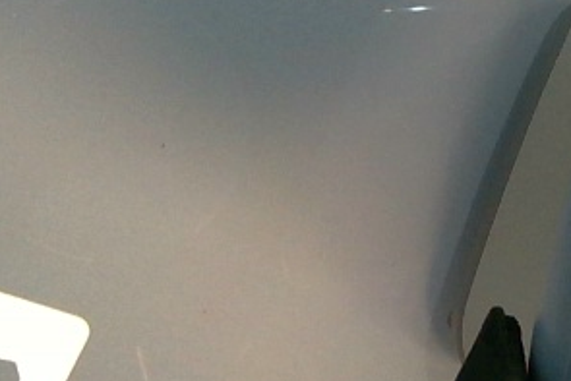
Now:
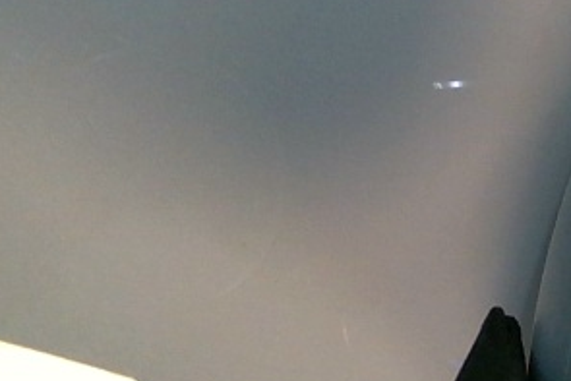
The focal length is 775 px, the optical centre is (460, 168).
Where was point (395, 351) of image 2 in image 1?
[347, 294]
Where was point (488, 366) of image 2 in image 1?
on the gripper
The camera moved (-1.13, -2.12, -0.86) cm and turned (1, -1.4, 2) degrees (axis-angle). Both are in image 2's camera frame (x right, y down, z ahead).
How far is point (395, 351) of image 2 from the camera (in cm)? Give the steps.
In image 1: (347, 294)
Lens distortion: small
Corrected for the turn = (347, 294) rotated by (-1, 1.4, -2) degrees = (371, 311)
Parallax in y = 311 - 351 = -40 px
Pixels from centre = 311 - 168 = 143 px
Depth = (focal length * move down - pixels from centre * move ahead) / parallax = (775 * (-2.12) - 143 * (-0.86)) / (-40) = (-1643 - (-122.98)) / (-40) = -1520.02 / (-40) = 38.0 cm
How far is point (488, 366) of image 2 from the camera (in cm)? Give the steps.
In image 1: it moves with the camera, so can't triangulate
Depth by eye ≈ 8.5 cm
